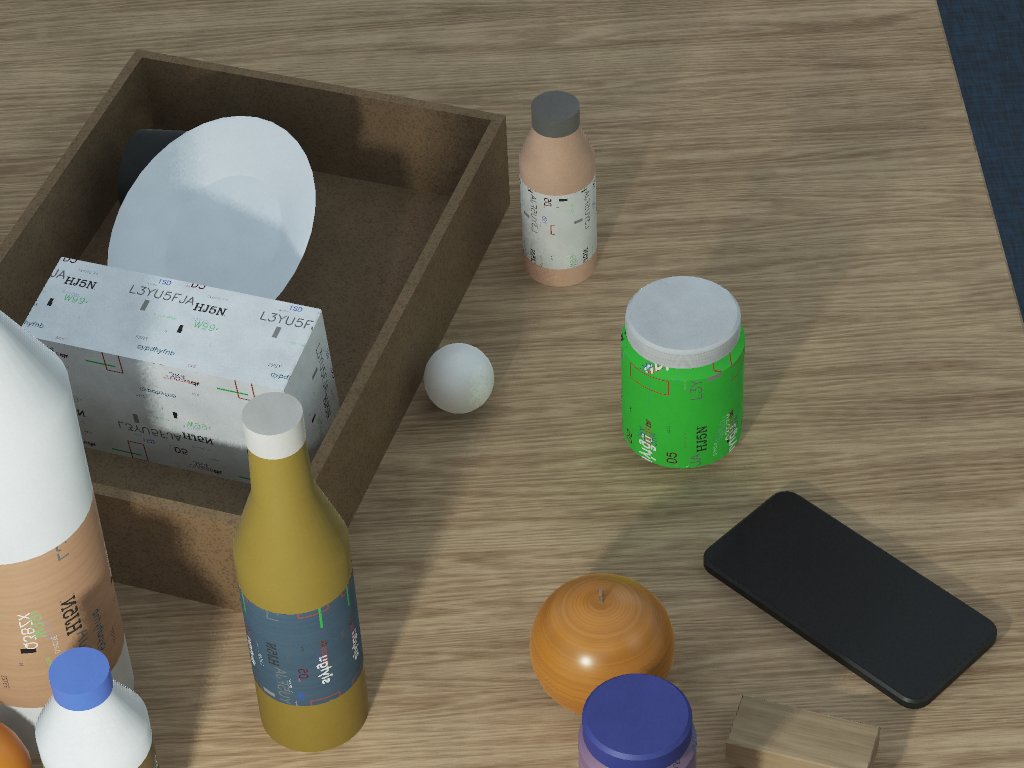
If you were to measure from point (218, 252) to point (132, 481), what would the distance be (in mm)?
159

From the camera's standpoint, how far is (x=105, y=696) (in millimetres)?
1303

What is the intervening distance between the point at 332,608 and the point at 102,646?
0.137m

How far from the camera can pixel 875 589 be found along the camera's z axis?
1494mm

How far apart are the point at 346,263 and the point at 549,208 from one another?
14.9 cm

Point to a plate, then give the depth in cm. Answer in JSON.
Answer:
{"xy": [220, 209], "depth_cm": 165.7}

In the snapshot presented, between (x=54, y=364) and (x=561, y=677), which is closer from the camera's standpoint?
(x=54, y=364)

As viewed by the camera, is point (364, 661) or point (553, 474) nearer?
point (364, 661)

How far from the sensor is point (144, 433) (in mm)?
1572

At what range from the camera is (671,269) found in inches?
67.07

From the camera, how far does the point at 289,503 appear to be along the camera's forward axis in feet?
4.331

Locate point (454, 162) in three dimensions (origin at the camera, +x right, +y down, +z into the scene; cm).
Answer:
(-3.8, -14.5, 173.6)

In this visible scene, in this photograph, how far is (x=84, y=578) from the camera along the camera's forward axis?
1.373 metres

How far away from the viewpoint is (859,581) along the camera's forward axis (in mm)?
1499

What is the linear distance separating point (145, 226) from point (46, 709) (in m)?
0.438

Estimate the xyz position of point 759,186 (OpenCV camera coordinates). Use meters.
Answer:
(0.164, -0.131, 1.759)

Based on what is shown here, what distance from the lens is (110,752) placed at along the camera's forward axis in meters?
1.312

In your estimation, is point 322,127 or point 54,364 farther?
point 322,127

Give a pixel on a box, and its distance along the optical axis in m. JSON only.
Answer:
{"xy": [179, 364], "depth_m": 1.511}
